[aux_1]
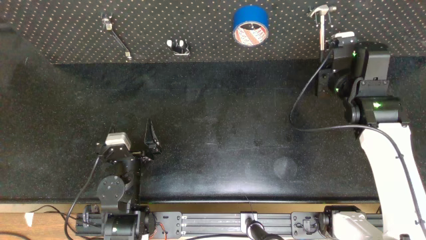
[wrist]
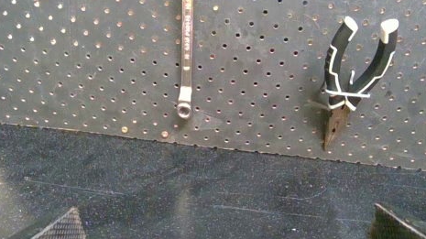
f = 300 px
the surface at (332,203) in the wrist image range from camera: 31.7 cm.
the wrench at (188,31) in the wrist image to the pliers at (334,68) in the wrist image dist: 15.4 cm.
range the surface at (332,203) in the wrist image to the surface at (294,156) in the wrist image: 8.1 cm.
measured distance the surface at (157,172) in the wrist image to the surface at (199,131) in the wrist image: 7.5 cm.
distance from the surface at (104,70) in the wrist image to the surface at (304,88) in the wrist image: 23.5 cm.
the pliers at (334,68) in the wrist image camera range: 28.5 cm.
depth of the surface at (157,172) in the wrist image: 34.1 cm.
